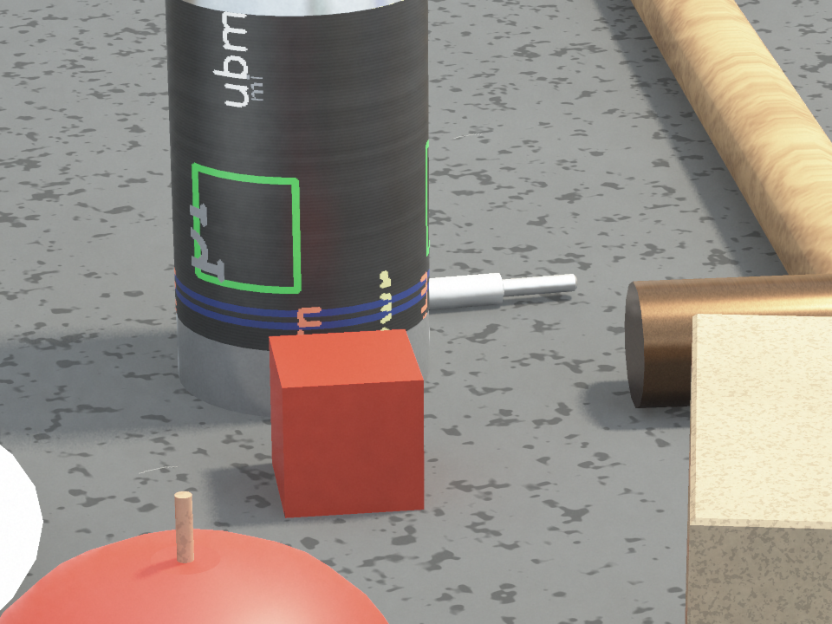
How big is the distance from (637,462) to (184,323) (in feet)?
0.339

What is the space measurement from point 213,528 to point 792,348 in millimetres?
149

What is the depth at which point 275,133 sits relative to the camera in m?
0.673

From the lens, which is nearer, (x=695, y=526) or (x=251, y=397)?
(x=695, y=526)

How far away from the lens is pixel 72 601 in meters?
0.472

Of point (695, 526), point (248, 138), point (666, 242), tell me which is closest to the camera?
point (695, 526)

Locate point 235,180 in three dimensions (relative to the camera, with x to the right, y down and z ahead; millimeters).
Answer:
(-37, -27, 680)

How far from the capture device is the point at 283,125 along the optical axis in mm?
673

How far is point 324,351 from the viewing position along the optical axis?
0.656 meters

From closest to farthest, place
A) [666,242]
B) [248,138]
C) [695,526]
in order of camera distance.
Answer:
[695,526], [248,138], [666,242]

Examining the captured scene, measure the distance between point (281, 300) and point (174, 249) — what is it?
33 millimetres

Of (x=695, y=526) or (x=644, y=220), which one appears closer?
(x=695, y=526)

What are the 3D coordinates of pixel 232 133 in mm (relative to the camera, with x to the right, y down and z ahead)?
(-37, -36, 676)

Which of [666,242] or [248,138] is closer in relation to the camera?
[248,138]

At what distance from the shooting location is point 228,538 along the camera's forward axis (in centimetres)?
48.7

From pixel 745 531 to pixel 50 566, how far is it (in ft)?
0.626

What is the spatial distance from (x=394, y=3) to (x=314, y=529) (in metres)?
0.110

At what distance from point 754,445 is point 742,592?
1.19 inches

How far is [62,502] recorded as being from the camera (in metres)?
0.656

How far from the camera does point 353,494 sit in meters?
0.648

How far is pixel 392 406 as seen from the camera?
0.643m

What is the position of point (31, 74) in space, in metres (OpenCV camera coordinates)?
(-0.108, -0.066, 0.930)

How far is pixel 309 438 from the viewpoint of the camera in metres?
0.643
